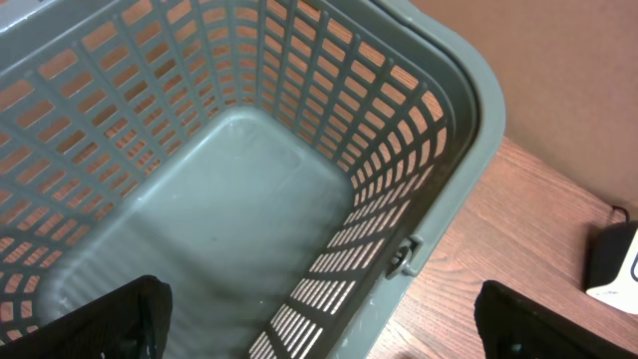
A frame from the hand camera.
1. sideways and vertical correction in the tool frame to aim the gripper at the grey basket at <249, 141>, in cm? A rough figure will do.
left by 10, down by 8
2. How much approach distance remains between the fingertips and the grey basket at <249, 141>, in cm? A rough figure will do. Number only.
37
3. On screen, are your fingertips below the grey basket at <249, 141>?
yes
